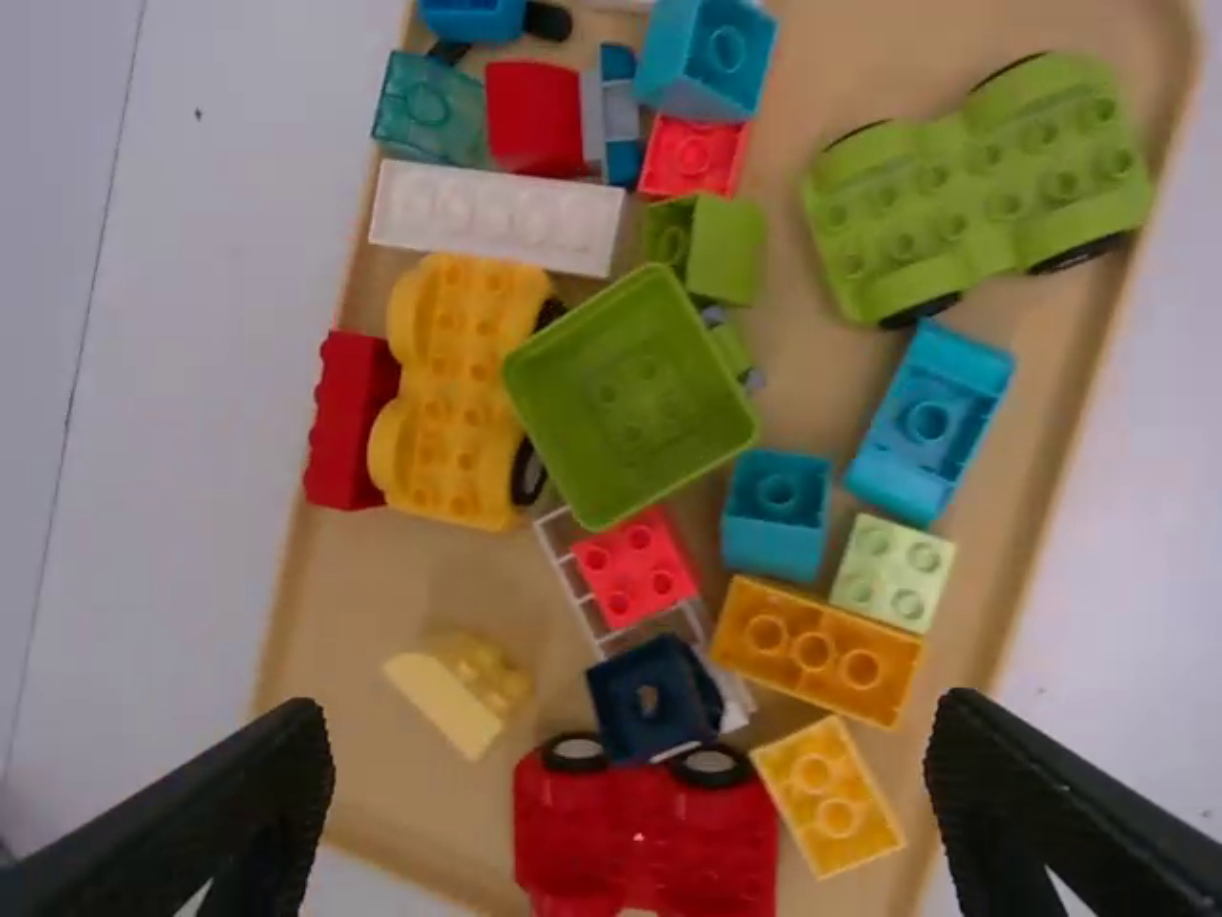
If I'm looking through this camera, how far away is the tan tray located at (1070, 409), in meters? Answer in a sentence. Relative to the camera, the tan tray located at (1070, 409) sits at a depth of 0.245 m.
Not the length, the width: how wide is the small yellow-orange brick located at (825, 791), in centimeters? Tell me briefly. The small yellow-orange brick located at (825, 791) measures 3.2 cm across.
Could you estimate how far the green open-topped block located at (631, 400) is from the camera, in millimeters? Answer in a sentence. From the lens, the green open-topped block located at (631, 400) is about 251 mm away.
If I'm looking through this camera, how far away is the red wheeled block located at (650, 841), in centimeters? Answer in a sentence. The estimated depth of the red wheeled block located at (650, 841) from the camera is 26.0 cm.
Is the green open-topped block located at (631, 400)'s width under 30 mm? no
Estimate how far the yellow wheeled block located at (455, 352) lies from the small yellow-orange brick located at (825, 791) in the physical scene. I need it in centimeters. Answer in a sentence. The distance from the small yellow-orange brick located at (825, 791) to the yellow wheeled block located at (455, 352) is 19.9 cm.
